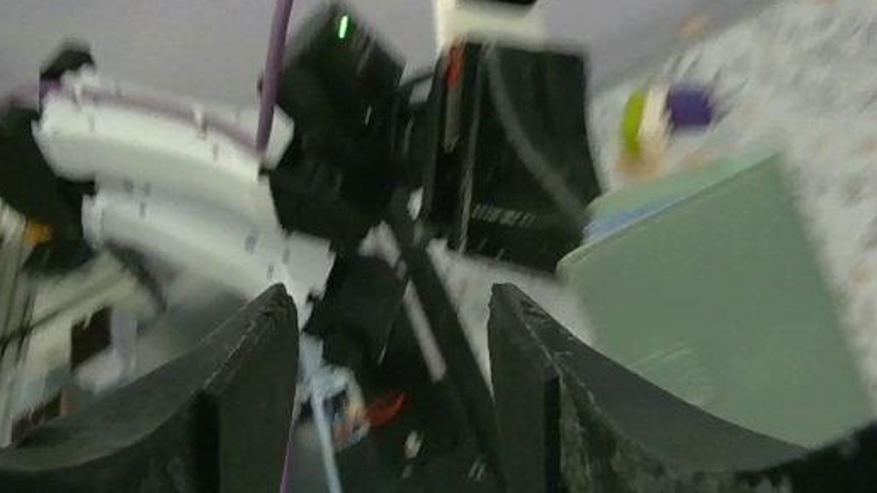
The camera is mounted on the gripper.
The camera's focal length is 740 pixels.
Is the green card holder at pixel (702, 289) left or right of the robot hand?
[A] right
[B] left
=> [A] right
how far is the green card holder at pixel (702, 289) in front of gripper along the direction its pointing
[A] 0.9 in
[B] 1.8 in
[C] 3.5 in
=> [B] 1.8 in
